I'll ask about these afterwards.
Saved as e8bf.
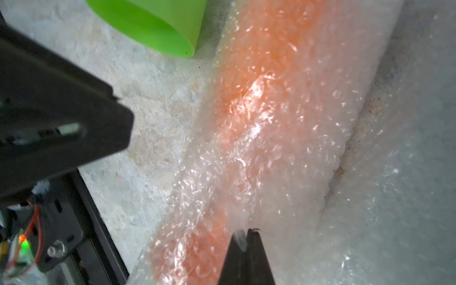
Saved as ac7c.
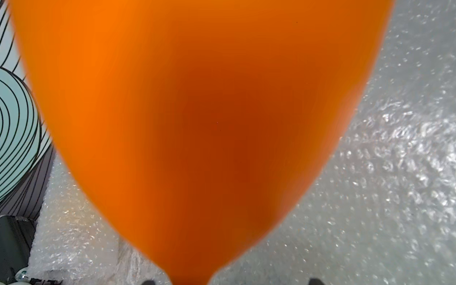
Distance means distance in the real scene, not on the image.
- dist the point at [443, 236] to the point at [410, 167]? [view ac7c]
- About 0.051 m.
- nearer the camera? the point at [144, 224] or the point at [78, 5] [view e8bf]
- The point at [144, 224].
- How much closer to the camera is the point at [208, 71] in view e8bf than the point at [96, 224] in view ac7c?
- 0.117 m.
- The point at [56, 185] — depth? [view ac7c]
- About 0.324 m.
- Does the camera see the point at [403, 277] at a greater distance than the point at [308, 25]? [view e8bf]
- Yep.
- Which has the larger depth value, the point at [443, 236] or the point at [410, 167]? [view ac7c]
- The point at [410, 167].
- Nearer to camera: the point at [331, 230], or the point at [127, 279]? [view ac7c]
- The point at [331, 230].
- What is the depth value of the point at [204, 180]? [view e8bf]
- About 0.110 m.
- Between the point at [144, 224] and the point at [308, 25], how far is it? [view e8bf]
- About 0.214 m.
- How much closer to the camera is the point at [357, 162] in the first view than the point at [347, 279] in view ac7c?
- 0.048 m.
